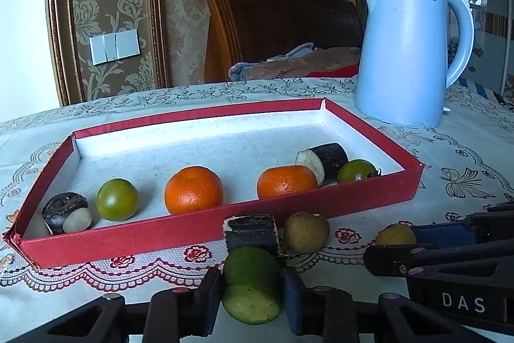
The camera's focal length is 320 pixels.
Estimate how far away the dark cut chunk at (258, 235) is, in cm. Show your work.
True size ≈ 2.9 cm
Edge pixels: (225, 235), (277, 235)
Apparent size = 277 − 225 = 52 px
Depth = focal length × true size / apparent size = 320 × 2.9 / 52 = 17.8 cm
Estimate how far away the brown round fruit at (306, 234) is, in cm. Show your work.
True size ≈ 2.7 cm
Edge pixels: (306, 212), (306, 254)
Apparent size = 254 − 212 = 42 px
Depth = focal length × true size / apparent size = 320 × 2.7 / 42 = 20.6 cm
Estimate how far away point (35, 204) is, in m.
0.217
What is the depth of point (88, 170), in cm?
30.8
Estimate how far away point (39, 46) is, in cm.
65.9
